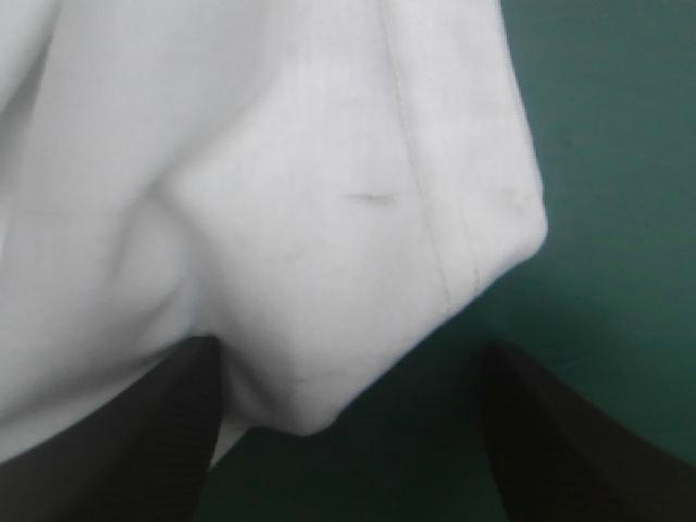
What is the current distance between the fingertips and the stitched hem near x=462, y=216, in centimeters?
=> The Euclidean distance from the gripper fingertips to the stitched hem near x=462, y=216 is 4.4 centimeters.
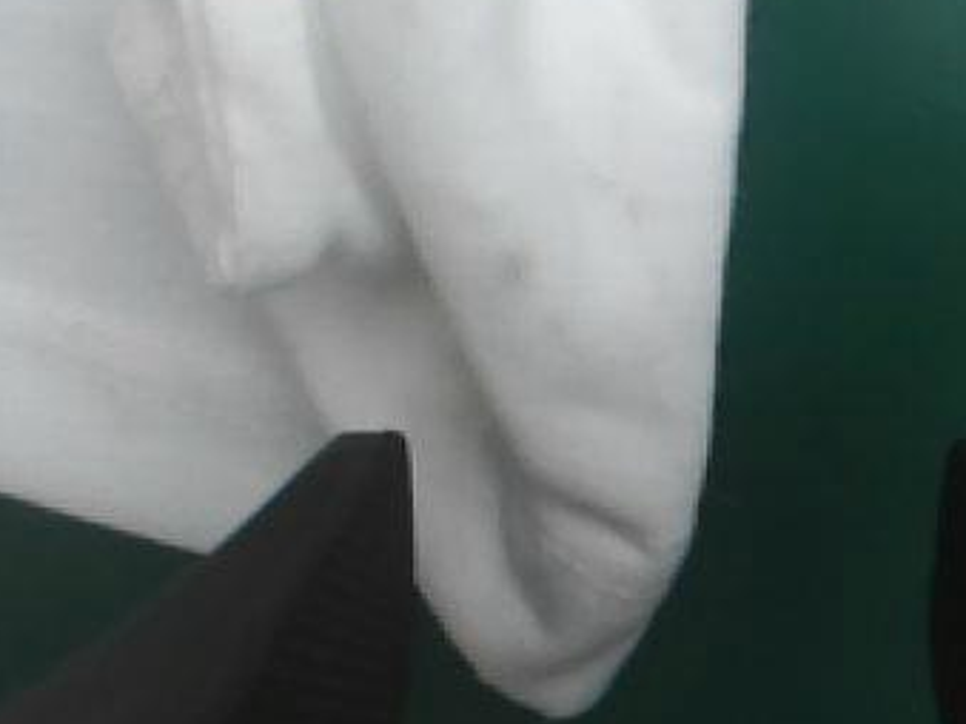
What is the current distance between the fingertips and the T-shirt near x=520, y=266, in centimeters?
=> The Euclidean distance from the gripper fingertips to the T-shirt near x=520, y=266 is 2.8 centimeters.
